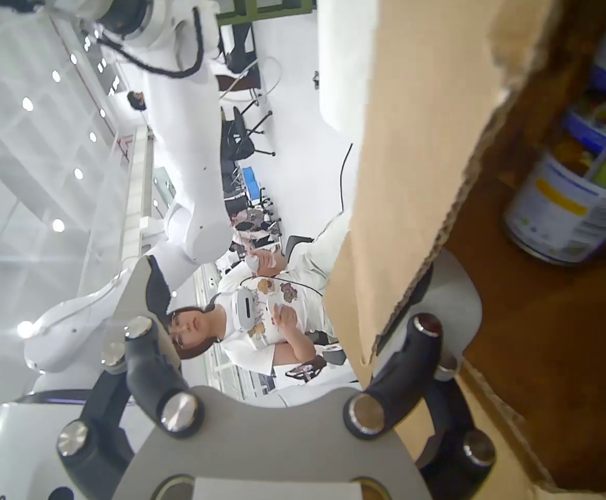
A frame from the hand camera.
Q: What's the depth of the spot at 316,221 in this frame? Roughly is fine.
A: 2.4 metres
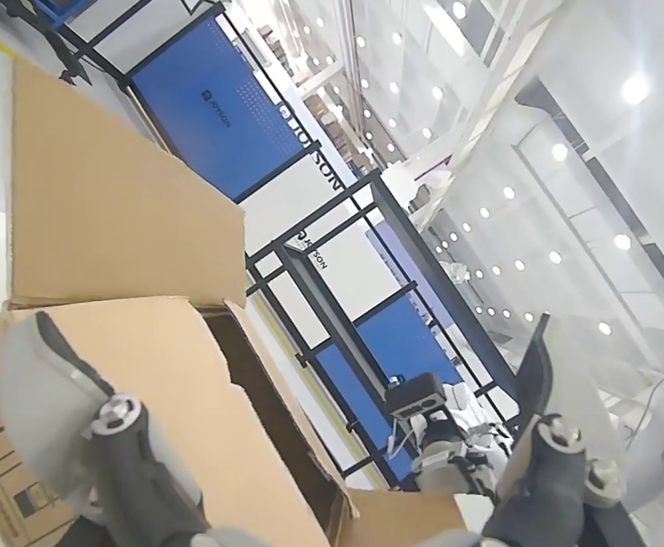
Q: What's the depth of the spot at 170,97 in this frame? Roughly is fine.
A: 3.5 metres
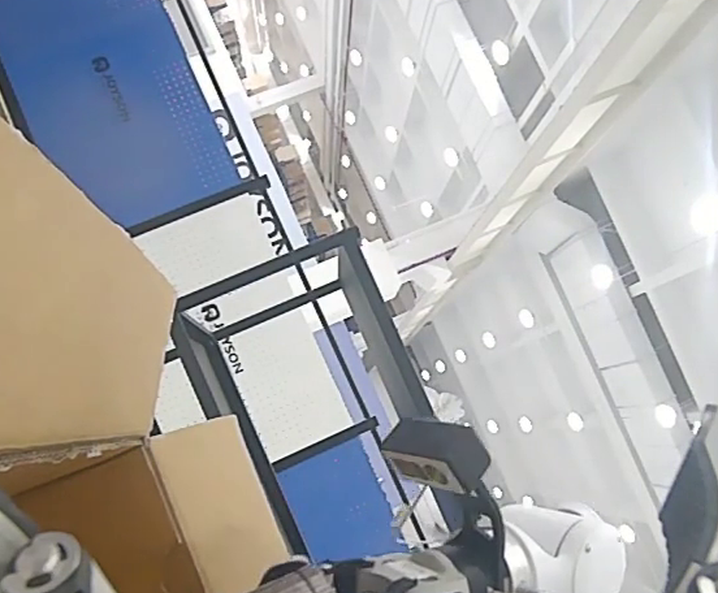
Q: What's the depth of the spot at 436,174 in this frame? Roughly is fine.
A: 6.8 metres
